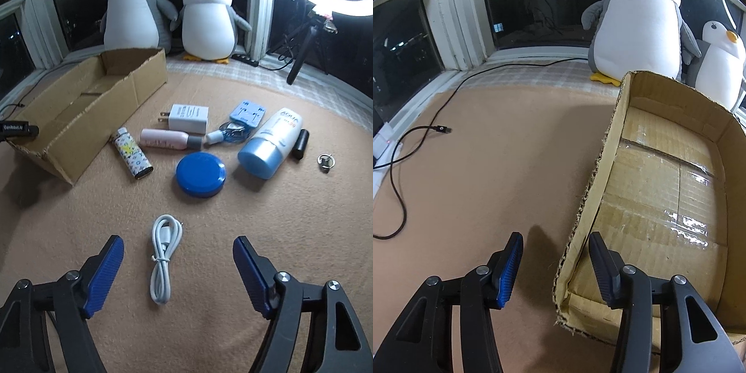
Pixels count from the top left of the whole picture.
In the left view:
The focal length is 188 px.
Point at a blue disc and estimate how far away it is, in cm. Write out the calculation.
Pixel: (200, 174)
Endpoints: (176, 169), (224, 180)
Apparent size = √((224 − 176)² + (180 − 169)²) = 49 px
Physical size ≈ 5.0 cm
Depth = focal length × physical size ÷ apparent size = 188 × 5.0 ÷ 49 = 19.2 cm
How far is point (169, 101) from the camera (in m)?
0.271
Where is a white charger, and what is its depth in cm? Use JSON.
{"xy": [188, 118], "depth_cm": 21.2}
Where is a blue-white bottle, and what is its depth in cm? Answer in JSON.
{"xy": [270, 145], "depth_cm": 17.6}
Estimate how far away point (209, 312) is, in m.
0.130
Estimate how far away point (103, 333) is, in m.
0.122
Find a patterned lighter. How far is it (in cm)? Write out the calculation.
Pixel: (134, 154)
Endpoints: (122, 159), (139, 148)
Apparent size = √((139 − 122)² + (159 − 148)²) = 20 px
Physical size ≈ 2.3 cm
Depth = focal length × physical size ÷ apparent size = 188 × 2.3 ÷ 20 = 21.6 cm
